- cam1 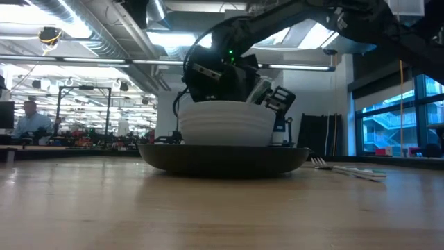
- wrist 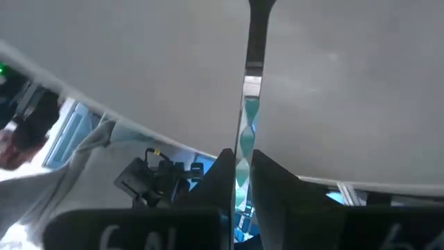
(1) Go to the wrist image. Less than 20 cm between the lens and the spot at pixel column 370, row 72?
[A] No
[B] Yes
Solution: B
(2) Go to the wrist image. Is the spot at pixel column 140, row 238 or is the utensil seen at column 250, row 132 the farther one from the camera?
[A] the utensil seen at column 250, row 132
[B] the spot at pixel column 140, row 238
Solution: A
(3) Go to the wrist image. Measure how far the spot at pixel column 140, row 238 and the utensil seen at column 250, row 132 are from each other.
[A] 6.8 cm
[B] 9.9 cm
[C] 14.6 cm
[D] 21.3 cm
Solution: A
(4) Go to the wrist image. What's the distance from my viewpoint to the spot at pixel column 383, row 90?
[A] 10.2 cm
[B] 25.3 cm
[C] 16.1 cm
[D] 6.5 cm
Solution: C
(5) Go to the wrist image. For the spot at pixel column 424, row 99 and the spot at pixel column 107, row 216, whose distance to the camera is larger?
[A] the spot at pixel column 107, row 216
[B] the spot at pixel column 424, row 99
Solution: B
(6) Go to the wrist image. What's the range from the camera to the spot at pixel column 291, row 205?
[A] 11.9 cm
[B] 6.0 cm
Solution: B
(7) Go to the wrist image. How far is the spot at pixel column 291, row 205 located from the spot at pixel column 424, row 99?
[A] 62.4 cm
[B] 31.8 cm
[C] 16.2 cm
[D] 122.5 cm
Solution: C
